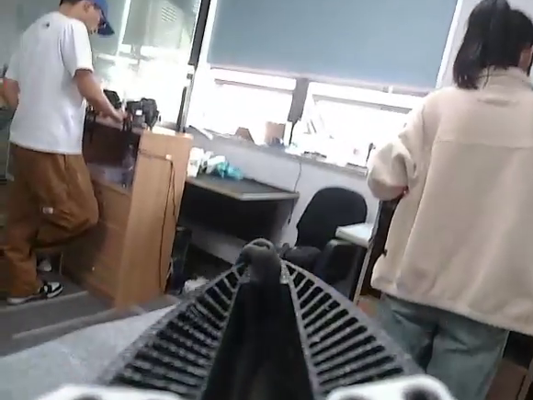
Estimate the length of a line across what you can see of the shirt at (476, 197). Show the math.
True span ~ 57.5 cm
Edges: (444, 309), (514, 68)
Span in the image = sqrt((514 - 444)**2 + (309 - 68)**2) = 251 px
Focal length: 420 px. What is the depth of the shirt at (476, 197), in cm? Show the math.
Distance = focal length * true span / span in the image = 420 * 57.5 / 251 = 96.2 cm
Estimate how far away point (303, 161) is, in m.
2.448
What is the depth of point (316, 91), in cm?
249.8
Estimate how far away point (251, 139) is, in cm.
272.7
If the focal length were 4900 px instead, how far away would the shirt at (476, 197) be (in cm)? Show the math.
Distance = focal length * true span / span in the image = 4900 * 57.5 / 251 = 1122.5 cm
